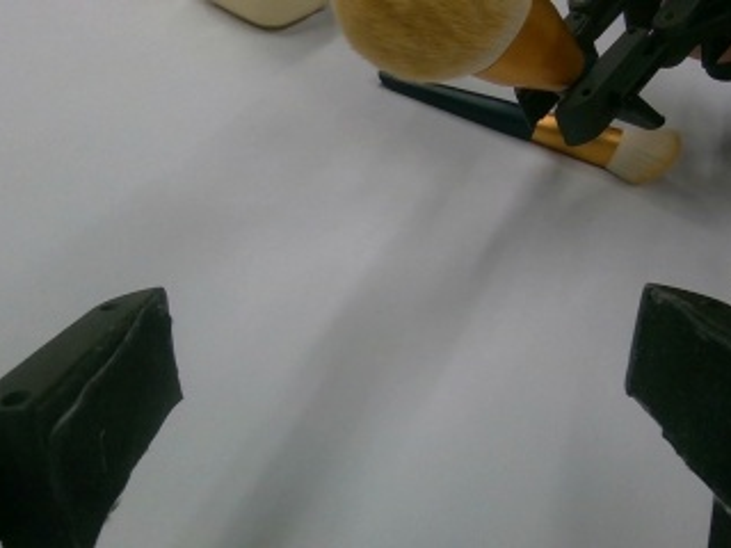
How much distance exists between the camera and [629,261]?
250 mm

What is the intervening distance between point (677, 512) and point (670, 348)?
0.130 m

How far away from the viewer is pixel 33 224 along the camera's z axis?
0.198 metres

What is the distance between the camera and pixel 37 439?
0.187 feet

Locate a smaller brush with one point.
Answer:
(601, 142)

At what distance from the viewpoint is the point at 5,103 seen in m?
0.239

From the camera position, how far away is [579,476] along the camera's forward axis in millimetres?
176

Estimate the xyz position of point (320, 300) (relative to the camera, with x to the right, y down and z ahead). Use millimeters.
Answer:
(-18, 11, 201)

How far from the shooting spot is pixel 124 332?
0.077m

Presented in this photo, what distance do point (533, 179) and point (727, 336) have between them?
218mm

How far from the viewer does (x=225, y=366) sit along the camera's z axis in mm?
176

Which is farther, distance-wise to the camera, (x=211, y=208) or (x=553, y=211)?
(x=553, y=211)

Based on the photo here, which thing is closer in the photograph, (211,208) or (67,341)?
(67,341)

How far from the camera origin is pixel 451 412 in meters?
0.181

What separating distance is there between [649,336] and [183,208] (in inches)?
7.45

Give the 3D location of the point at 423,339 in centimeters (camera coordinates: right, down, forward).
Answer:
(2.3, 2.6, 19.9)

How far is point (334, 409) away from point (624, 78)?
156mm

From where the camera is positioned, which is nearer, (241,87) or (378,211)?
(378,211)
